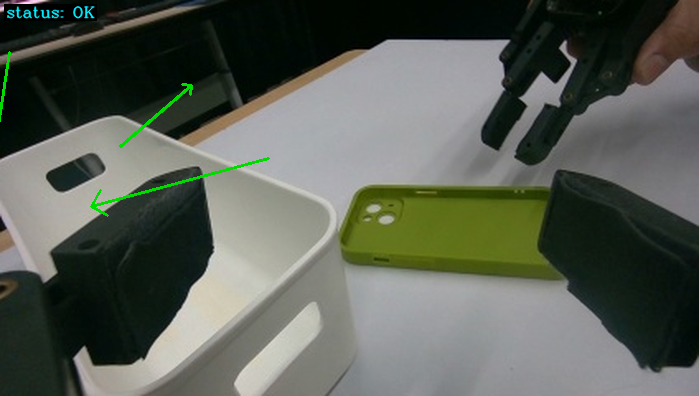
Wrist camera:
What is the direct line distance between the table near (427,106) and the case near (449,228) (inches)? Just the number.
8.7
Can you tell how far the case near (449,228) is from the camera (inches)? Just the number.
10.3
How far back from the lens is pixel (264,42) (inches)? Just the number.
95.8
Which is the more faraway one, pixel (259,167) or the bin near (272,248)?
pixel (259,167)
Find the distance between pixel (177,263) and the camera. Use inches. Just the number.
3.1
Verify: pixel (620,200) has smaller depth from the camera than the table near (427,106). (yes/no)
Yes
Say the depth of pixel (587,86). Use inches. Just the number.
8.7
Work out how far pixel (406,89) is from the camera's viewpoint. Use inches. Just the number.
19.2
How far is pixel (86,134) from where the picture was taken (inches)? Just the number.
11.5
